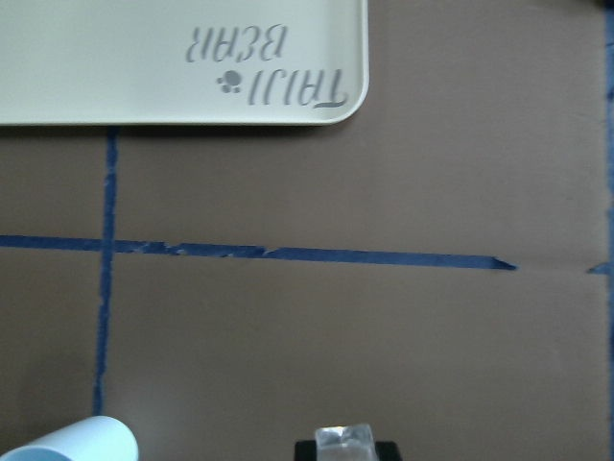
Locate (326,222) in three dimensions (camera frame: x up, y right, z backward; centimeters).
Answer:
(0.5, 1.5, -35.1)

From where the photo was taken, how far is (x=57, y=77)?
0.37 metres

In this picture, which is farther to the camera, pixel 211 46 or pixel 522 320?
pixel 211 46

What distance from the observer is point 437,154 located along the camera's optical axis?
0.35 m

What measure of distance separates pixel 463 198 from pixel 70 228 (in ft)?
1.04

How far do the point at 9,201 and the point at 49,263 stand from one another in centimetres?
6.3

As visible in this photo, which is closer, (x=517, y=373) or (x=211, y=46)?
(x=517, y=373)

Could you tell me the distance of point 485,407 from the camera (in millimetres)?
337

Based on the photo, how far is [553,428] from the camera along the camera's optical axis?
0.33 metres

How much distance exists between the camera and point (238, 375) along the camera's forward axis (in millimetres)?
348

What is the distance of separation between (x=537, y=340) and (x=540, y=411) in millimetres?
53

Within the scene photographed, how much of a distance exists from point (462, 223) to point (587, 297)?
109mm

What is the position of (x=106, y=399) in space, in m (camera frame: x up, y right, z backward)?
(-0.135, -0.160, -0.352)

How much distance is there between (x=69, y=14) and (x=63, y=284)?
0.23 meters

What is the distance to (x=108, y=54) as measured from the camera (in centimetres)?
36.6

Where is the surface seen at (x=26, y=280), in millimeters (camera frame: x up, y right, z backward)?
(-42, -229, -360)

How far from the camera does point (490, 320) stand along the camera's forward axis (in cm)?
34.1

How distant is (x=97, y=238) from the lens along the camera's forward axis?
35.9 centimetres

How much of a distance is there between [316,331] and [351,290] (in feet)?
0.14

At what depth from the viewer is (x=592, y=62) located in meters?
0.35
